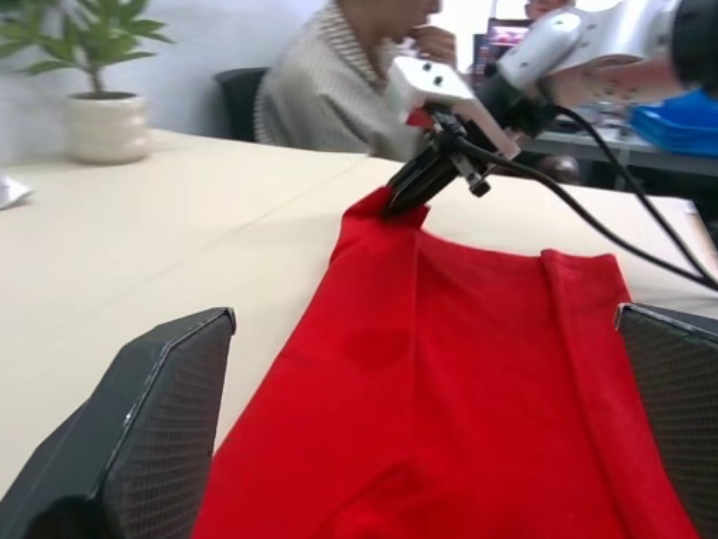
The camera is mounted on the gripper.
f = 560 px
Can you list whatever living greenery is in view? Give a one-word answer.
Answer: Plant
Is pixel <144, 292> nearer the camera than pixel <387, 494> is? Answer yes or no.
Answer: No
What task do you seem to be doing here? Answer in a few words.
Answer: Handling or folding red cloth
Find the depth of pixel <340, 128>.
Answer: 1.016 meters
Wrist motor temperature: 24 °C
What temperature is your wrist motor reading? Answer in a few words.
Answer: 24 °C
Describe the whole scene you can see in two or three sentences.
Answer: A red cloth lies on a pale tabletop, and another robot arm's black gripper is holding its far edge. Dark gripper fingers show at the left and right edges of the view. In the background there is a potted plant, a person in a light grey top and some blue trays.
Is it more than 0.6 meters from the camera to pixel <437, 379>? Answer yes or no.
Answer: No
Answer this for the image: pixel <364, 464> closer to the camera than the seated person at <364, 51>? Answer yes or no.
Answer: Yes
